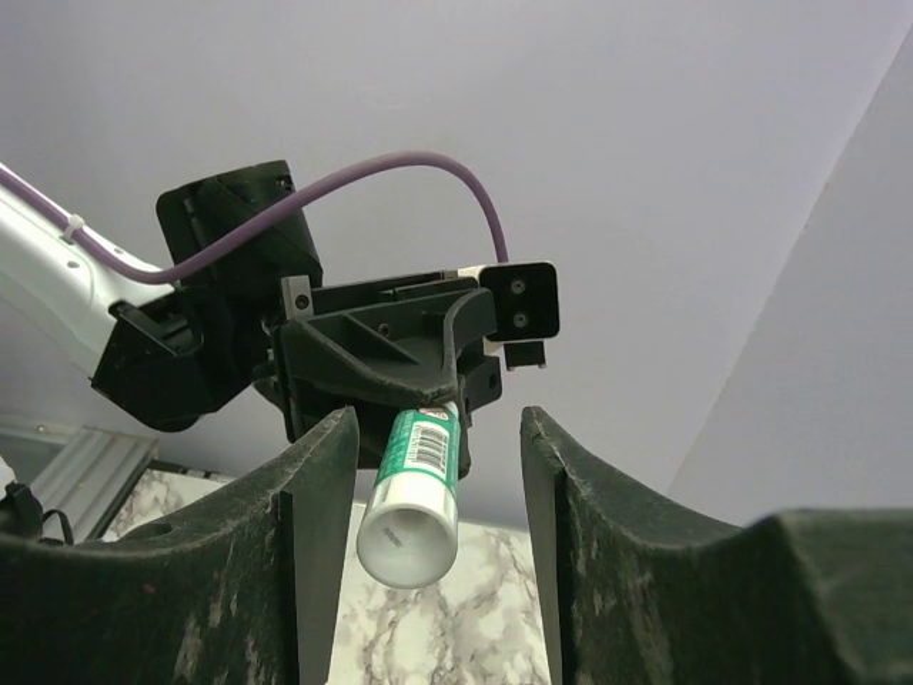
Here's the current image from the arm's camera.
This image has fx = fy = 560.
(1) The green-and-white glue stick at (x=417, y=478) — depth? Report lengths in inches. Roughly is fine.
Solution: 5 inches
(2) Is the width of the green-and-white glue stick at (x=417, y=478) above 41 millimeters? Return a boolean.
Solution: false
